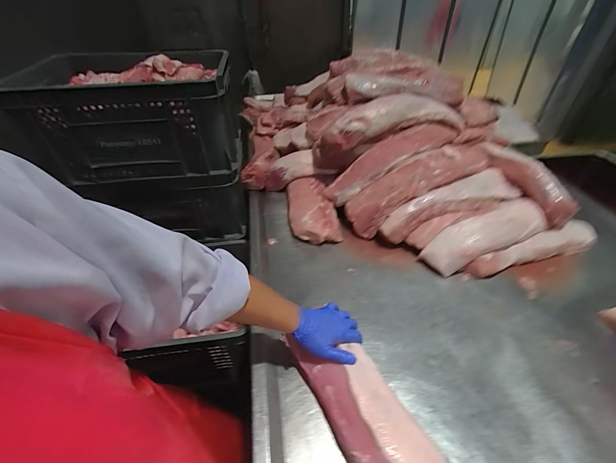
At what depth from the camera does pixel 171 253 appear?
0.362 meters

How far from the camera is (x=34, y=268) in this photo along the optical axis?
0.200m

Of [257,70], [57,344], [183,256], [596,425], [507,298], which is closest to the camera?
[57,344]

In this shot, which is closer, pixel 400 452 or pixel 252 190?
pixel 400 452

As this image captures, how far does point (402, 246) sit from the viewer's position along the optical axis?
864mm

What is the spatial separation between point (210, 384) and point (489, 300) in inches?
31.11

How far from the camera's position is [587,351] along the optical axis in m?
0.630

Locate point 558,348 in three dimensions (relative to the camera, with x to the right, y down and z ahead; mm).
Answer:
(534, 248, 636)

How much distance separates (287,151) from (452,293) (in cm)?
73.9

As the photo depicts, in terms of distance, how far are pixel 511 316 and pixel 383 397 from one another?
0.397 metres

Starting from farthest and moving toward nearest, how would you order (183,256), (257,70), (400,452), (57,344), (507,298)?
1. (257,70)
2. (507,298)
3. (400,452)
4. (183,256)
5. (57,344)

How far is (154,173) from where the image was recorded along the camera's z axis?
0.816 meters

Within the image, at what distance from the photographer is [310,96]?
3.956ft

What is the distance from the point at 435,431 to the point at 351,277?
36.3cm

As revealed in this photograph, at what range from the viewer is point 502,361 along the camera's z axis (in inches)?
24.06

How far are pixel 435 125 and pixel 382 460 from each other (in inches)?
35.58

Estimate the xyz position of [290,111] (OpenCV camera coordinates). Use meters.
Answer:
(-0.073, -0.503, 1.256)

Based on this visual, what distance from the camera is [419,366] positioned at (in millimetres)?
605

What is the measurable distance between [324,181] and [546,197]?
644mm

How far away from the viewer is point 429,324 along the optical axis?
677mm

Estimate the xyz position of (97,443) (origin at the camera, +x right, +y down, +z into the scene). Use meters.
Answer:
(-0.143, 0.144, 0.203)

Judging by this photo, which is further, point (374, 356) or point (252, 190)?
point (252, 190)

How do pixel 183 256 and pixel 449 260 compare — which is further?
pixel 449 260
